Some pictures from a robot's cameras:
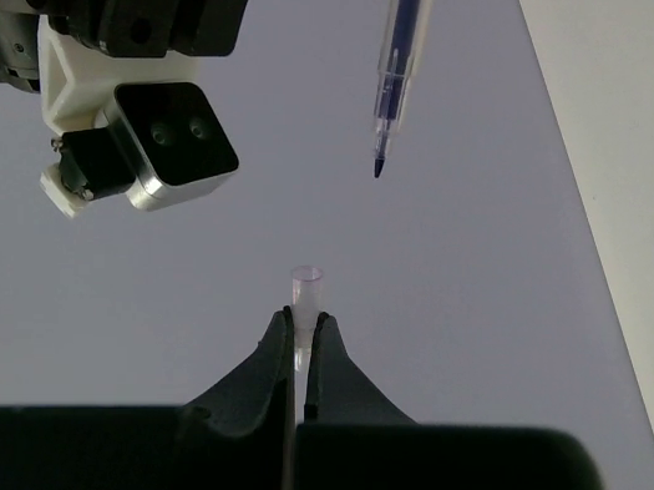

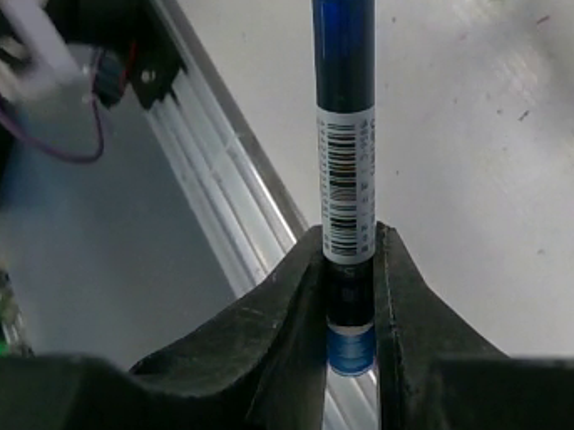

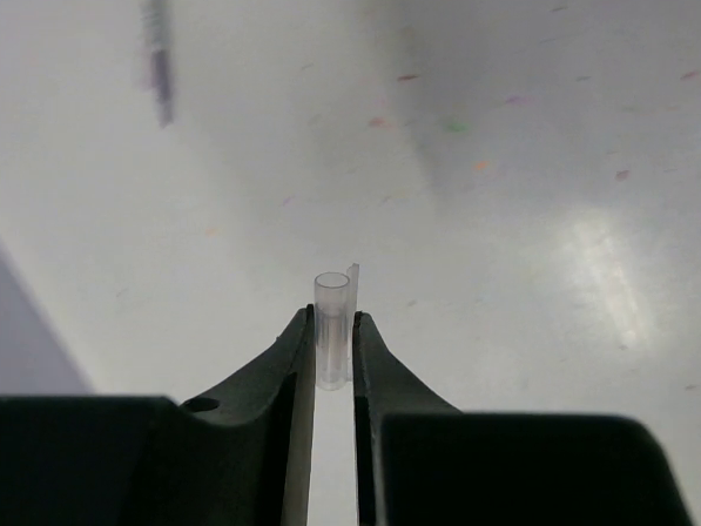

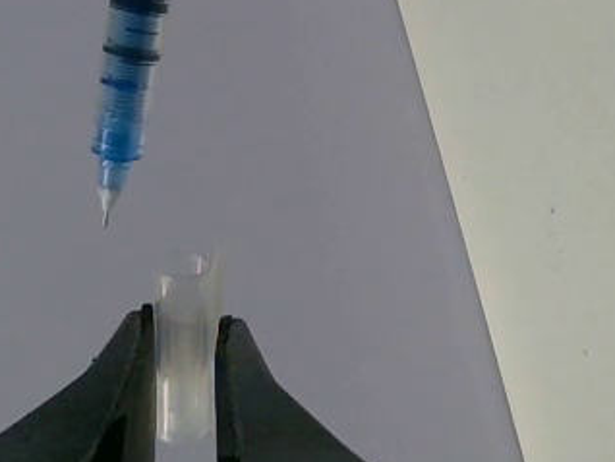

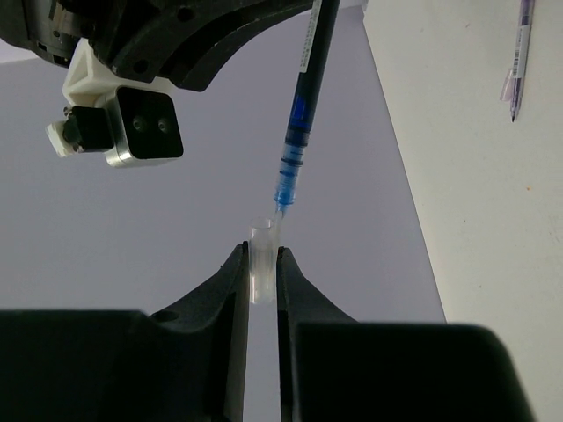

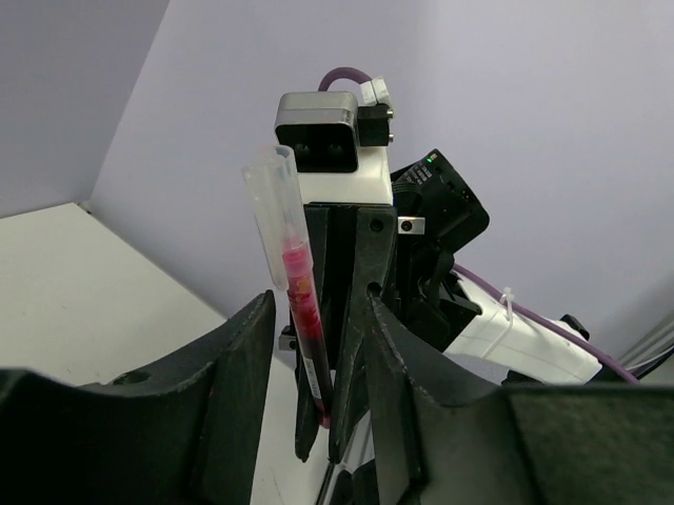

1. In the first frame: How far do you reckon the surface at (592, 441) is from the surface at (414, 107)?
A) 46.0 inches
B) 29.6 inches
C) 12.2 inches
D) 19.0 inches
D
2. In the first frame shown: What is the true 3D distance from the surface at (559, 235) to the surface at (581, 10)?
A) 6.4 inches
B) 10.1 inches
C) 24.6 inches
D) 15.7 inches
B
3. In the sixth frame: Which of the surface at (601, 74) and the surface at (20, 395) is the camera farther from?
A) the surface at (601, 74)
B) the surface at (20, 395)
A
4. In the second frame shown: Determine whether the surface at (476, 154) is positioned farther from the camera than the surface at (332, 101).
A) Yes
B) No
A
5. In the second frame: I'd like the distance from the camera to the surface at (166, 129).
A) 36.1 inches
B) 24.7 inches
B
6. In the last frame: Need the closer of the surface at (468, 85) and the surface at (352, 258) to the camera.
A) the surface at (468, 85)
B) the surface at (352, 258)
B
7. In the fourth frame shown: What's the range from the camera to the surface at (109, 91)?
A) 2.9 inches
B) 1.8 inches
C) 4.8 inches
C
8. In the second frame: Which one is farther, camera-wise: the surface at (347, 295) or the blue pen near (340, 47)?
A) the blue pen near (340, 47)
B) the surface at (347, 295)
B
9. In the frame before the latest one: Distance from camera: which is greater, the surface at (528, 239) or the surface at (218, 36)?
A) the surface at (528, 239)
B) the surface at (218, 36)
A
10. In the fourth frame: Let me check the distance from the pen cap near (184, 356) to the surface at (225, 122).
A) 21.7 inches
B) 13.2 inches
A
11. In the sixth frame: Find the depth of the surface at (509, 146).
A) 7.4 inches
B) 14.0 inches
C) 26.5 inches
C
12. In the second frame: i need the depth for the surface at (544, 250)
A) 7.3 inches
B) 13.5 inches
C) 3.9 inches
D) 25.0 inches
B
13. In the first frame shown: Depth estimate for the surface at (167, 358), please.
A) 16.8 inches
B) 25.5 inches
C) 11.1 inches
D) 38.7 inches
B
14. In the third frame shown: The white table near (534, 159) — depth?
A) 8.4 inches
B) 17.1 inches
A
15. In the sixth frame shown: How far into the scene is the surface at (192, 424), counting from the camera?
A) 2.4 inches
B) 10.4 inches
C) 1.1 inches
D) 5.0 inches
A
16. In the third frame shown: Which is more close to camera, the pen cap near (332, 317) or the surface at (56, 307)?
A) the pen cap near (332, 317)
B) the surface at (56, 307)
A
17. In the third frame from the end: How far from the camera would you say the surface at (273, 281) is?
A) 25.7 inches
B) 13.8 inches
A
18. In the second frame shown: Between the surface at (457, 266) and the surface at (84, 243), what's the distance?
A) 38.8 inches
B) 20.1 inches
B
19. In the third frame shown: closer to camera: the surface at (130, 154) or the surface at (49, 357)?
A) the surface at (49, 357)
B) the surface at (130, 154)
B
